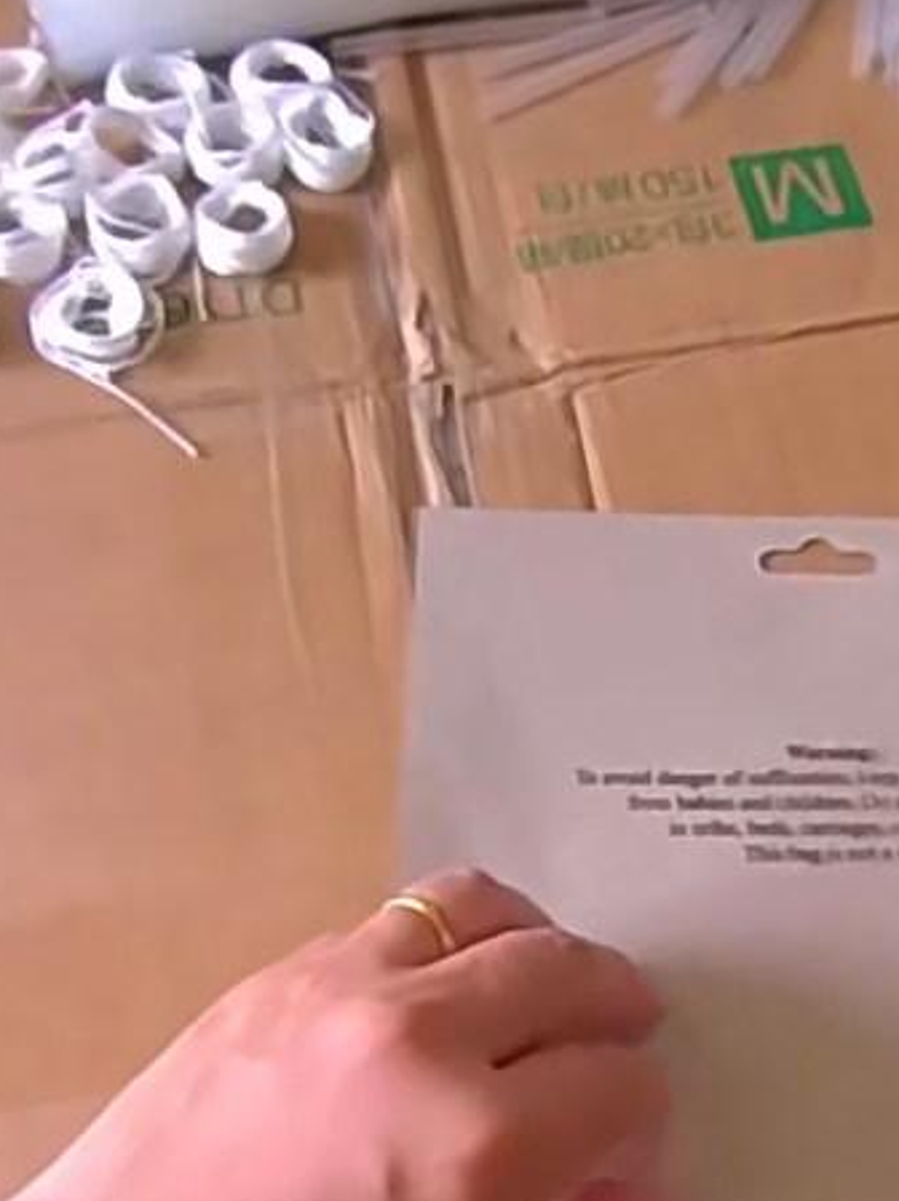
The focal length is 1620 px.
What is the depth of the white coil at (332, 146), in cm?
45.4
